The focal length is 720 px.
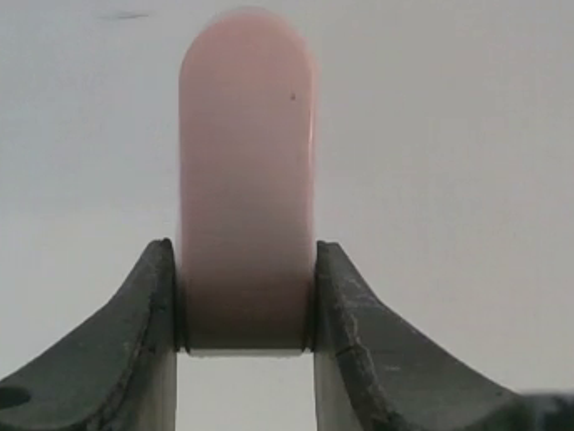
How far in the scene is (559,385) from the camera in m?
0.268

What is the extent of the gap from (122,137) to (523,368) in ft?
0.540

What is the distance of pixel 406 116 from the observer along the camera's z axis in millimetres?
261

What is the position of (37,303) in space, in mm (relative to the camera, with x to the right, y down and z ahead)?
(-83, 29, 237)

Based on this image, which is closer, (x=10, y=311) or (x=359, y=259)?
(x=10, y=311)

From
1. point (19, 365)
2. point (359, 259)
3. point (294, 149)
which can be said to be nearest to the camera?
point (294, 149)

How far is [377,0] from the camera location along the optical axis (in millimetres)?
261

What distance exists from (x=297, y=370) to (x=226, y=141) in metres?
0.154

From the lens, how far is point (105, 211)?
24.2 cm

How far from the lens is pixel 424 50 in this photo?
263mm

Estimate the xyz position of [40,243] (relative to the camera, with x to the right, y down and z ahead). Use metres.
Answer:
(-0.082, 0.009, 0.238)

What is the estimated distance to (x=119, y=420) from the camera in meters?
0.067

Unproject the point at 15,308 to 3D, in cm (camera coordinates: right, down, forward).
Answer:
(-9.0, 3.0, 23.6)

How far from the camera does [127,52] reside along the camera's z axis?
0.802 ft

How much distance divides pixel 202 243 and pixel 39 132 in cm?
14.4

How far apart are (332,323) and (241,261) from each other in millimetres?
22

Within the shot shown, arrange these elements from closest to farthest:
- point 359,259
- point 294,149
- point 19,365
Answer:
point 294,149 → point 19,365 → point 359,259

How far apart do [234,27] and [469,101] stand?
0.175m

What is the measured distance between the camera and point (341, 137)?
25.7cm

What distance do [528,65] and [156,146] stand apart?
5.55 inches

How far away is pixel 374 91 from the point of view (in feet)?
0.850

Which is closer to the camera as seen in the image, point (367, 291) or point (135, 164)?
point (367, 291)

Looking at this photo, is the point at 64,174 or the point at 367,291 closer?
the point at 367,291
